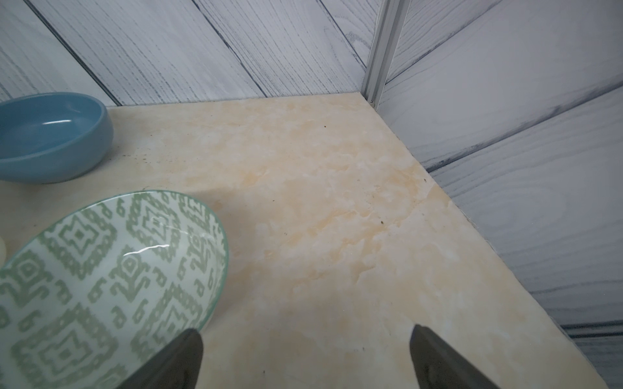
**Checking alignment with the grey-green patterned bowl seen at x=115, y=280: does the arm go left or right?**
left

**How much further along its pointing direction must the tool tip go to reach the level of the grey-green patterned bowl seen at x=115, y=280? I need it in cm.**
5.2 cm

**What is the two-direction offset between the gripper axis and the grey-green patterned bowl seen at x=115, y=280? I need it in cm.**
13.7 cm to the left, 2.5 cm down

